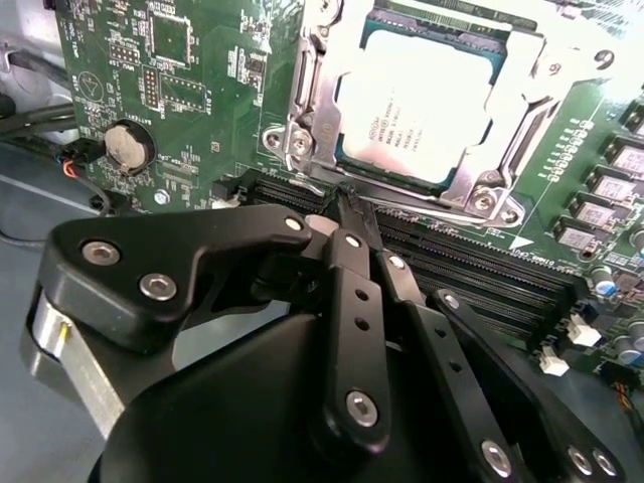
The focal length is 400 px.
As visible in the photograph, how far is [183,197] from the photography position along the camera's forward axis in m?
0.19

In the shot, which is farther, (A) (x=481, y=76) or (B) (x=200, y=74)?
(B) (x=200, y=74)

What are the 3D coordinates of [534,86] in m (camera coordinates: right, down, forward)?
(0.064, -0.045, 0.118)

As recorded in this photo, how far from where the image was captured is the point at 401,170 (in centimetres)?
14.2

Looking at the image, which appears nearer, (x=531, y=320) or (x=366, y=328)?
(x=366, y=328)

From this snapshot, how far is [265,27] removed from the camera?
0.14 metres

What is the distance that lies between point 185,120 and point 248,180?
37 mm

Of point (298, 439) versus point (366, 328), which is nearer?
point (298, 439)

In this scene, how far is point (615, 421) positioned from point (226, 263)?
0.17 meters

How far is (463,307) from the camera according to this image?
0.12 metres

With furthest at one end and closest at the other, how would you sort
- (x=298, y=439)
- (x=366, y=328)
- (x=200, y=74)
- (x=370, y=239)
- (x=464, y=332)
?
1. (x=200, y=74)
2. (x=370, y=239)
3. (x=464, y=332)
4. (x=366, y=328)
5. (x=298, y=439)

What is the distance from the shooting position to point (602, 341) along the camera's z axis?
16.7 centimetres

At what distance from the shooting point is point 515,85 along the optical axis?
0.388 ft

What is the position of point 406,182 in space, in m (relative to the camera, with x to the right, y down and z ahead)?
(0.031, -0.020, 0.147)

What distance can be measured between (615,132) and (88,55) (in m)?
0.20

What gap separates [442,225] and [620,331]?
0.09 metres

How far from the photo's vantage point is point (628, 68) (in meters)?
0.11

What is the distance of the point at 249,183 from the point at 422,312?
0.295 ft

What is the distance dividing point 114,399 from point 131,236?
31 mm

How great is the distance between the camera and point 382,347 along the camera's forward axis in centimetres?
8.0

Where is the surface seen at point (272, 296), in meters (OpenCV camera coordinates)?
(-0.014, 0.016, 0.112)

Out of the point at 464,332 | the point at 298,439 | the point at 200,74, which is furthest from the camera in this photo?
the point at 200,74

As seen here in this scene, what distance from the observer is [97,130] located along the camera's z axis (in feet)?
0.60
